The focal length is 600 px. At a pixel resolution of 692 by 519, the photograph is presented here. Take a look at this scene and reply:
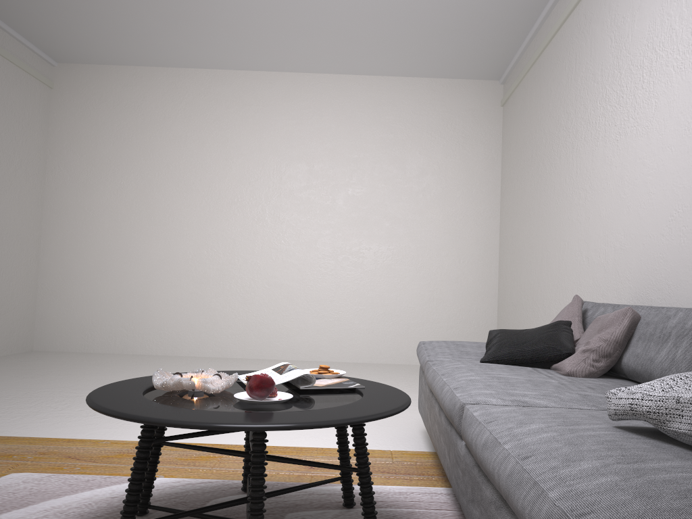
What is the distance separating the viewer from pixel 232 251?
662 centimetres

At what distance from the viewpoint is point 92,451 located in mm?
2680

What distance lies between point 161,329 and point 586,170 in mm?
4717

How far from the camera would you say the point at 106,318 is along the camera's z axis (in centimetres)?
657

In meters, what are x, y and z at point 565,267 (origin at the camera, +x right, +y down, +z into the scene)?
(1.44, 0.06, 4.42)

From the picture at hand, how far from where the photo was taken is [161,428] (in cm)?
192

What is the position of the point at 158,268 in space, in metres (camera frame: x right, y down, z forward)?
(-2.33, 0.09, 6.61)

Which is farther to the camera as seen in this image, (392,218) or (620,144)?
(392,218)

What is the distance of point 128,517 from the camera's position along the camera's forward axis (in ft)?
5.07

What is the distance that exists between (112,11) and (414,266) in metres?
3.85

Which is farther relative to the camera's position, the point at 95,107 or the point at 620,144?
the point at 95,107

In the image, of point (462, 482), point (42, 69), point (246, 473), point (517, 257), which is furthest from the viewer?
point (42, 69)

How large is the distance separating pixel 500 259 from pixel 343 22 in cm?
294

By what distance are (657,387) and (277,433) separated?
2258 millimetres

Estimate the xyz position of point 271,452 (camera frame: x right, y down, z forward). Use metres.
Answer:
(-0.46, 0.89, 2.77)

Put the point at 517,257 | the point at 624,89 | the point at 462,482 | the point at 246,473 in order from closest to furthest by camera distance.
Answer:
the point at 462,482 → the point at 246,473 → the point at 624,89 → the point at 517,257

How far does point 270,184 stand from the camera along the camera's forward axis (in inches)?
263

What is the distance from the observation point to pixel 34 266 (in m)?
6.50

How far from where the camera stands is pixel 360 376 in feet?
17.9

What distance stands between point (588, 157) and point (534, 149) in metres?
1.37

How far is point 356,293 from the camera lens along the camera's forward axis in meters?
6.61

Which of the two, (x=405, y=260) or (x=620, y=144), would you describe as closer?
(x=620, y=144)

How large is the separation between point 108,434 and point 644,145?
10.4 feet
